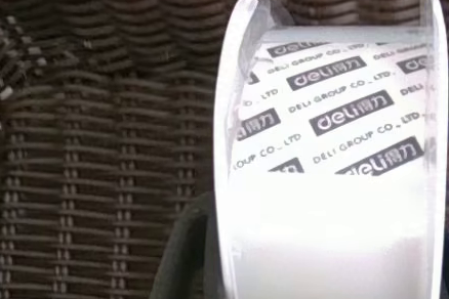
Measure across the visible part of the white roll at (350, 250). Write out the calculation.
True size ≈ 4.3 cm
Endpoints: (220, 248), (441, 253)
Size in pixels = sqrt((441 - 220)^2 + (253 - 248)^2) = 221 px
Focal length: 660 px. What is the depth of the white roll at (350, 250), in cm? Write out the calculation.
Distance = focal length * true size / size in pixels = 660 * 4.3 / 221 = 12.8 cm
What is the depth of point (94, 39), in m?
0.226
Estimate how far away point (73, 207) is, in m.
0.236
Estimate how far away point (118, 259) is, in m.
0.232
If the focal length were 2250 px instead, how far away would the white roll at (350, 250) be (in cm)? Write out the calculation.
Distance = focal length * true size / size in pixels = 2250 * 4.3 / 221 = 43.8 cm
